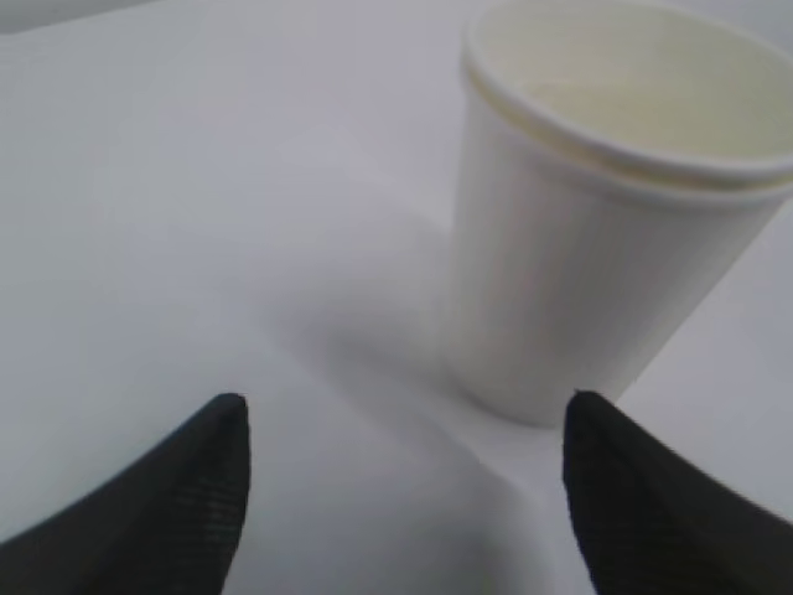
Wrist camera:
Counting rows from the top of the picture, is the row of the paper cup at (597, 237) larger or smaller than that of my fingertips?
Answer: smaller
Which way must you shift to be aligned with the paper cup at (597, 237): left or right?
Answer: right
